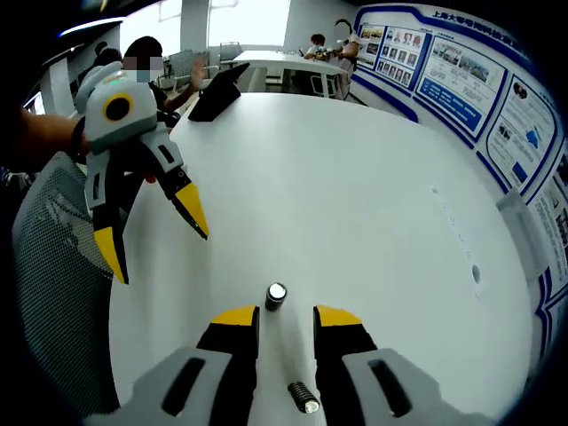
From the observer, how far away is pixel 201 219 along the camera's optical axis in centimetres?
14.4

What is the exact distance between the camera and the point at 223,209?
234 millimetres

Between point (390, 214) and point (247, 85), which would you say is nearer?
point (390, 214)

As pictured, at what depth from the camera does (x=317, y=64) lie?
4.714ft

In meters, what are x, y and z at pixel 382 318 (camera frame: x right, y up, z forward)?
(0.108, -0.113, 0.173)

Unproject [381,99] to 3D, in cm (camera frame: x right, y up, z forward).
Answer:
(158.0, 201.4, 239.6)

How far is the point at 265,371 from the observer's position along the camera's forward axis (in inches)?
5.21

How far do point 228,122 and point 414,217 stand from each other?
437 mm

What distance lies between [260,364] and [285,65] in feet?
6.812

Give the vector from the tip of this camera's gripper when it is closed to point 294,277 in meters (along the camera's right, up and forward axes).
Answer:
(0.003, 0.000, 0.069)

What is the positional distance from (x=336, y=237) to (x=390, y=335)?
0.142 m

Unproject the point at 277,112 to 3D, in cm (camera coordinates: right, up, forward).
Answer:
(-2.6, 27.9, 43.2)

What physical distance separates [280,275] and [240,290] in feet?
0.151

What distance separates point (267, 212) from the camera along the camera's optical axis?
239 mm

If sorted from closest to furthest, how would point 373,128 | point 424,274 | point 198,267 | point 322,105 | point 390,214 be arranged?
point 198,267 < point 424,274 < point 390,214 < point 373,128 < point 322,105

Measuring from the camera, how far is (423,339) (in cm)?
15.4

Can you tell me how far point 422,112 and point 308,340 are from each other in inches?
108.92

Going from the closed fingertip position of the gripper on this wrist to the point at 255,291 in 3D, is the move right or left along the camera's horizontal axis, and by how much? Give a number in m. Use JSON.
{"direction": "left", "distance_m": 0.037}

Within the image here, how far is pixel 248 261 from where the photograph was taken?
0.650 ft

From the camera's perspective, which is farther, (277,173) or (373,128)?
(373,128)

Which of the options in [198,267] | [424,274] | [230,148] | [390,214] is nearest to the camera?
[198,267]

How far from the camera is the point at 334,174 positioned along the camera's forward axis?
30.2 centimetres

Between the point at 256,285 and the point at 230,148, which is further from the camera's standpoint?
the point at 230,148

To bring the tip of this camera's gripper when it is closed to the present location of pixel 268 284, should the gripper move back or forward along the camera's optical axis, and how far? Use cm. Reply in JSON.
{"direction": "forward", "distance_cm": 6.0}

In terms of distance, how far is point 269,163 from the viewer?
29.8 cm

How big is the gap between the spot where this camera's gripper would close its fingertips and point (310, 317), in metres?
0.061

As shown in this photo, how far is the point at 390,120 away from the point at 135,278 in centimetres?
83.0
